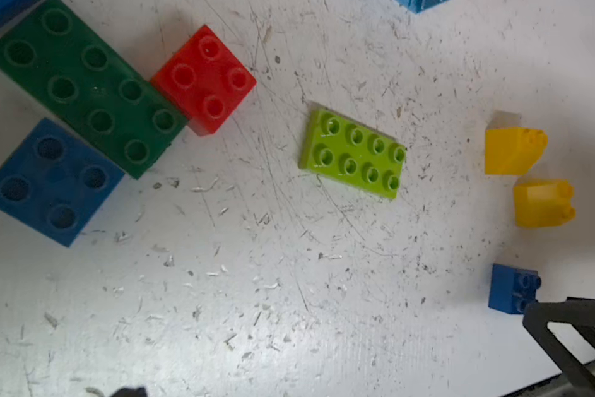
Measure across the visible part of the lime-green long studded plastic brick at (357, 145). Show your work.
Physical size: about 3.1 cm
Edges: (345, 182), (364, 126)
Size in the image = sqrt((364 - 345)^2 + (182 - 126)^2) = 59 px
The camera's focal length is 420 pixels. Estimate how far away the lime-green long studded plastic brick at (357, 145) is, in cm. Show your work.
Depth = focal length * physical size / size in the image = 420 * 3.1 / 59 = 22.1 cm
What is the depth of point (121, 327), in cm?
17.6
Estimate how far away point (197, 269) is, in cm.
19.4
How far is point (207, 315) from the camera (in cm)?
19.7
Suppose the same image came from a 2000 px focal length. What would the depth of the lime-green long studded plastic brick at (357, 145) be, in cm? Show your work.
Depth = focal length * physical size / size in the image = 2000 * 3.1 / 59 = 105.1 cm
